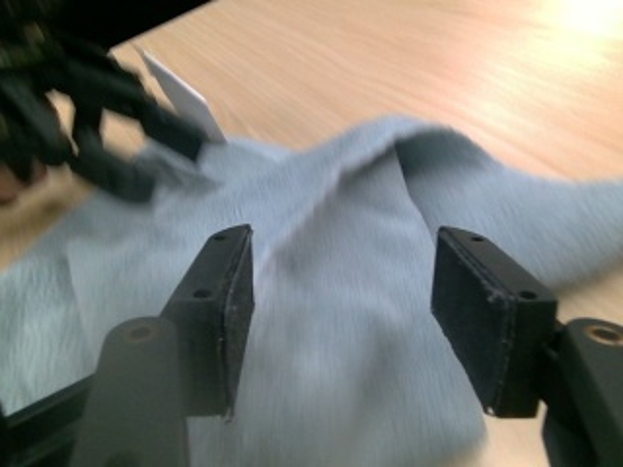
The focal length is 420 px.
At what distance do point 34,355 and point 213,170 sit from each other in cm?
14.9

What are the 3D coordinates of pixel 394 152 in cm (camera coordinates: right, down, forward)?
(4.6, -4.5, 23.8)

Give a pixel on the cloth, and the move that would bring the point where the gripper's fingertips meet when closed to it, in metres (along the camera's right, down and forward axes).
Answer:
(333,283), offset (0.003, 0.017, 0.089)

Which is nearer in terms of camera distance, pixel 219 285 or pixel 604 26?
pixel 219 285

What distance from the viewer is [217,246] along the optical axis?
94 mm

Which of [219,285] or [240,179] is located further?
[240,179]

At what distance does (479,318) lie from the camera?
3.13 inches

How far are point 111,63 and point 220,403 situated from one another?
9.37 inches

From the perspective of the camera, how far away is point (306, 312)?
0.626 feet

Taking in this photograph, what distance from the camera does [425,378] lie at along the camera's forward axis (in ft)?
0.577

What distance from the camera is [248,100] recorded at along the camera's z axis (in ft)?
1.135

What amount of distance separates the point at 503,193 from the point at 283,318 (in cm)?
12.9

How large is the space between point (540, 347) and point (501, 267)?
0.016 metres

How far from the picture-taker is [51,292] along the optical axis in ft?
0.793

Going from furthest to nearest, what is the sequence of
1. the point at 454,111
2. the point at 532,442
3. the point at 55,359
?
1. the point at 454,111
2. the point at 55,359
3. the point at 532,442

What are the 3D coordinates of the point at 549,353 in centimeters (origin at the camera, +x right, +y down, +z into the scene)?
(3.9, 1.9, 6.8)

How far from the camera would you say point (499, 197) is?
0.712 ft

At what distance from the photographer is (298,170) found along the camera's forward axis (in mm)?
248
